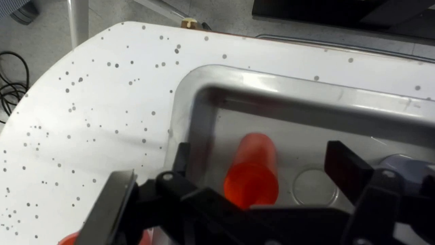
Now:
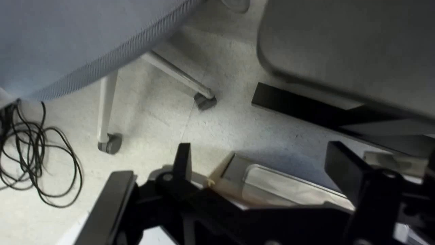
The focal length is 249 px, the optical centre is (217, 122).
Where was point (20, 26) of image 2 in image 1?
out of view
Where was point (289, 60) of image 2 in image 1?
out of view
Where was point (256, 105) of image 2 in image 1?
[258, 17]
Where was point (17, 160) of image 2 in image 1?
hidden
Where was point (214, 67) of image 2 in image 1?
out of view
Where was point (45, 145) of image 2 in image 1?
hidden
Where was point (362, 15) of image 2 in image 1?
out of view
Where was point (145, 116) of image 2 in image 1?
hidden
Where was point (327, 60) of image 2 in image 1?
out of view
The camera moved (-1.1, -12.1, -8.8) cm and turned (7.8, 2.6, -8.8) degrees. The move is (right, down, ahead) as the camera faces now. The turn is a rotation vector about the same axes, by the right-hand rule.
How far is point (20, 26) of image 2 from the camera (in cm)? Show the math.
Match in image 1: out of view, so can't triangulate
Depth by eye ≈ 45.1 cm
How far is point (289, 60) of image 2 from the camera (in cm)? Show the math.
Match in image 1: out of view, so can't triangulate
Depth by eye ≈ 12.5 cm
